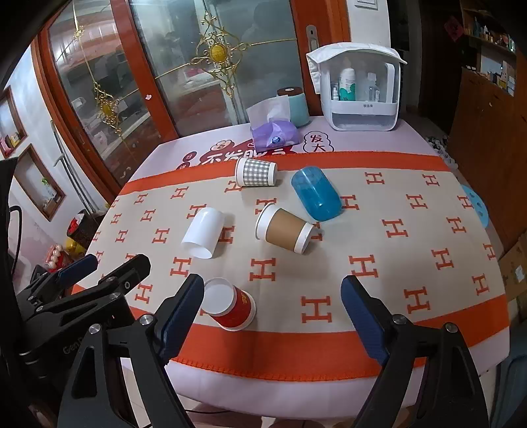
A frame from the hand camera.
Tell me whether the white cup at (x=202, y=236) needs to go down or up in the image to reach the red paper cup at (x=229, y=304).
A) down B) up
A
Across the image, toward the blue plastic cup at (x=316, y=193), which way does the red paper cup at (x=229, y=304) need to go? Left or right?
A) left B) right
B
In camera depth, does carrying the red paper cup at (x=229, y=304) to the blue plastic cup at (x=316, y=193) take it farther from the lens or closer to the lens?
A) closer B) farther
B
